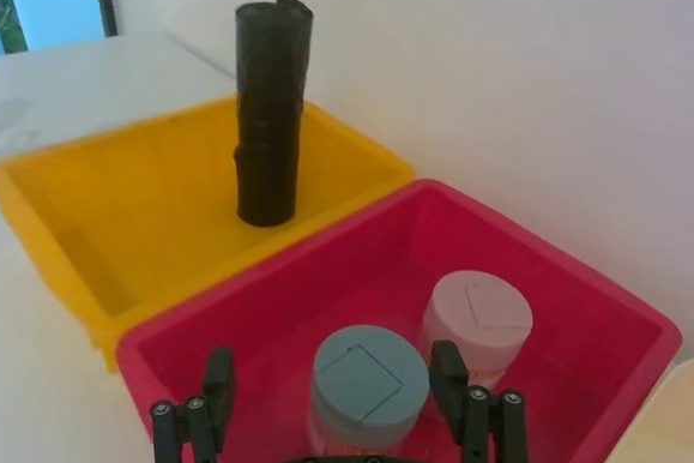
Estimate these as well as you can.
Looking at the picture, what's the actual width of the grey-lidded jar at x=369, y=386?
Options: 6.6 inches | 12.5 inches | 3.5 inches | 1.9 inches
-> 1.9 inches
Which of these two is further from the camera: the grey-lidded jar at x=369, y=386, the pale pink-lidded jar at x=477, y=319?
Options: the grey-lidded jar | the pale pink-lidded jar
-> the pale pink-lidded jar
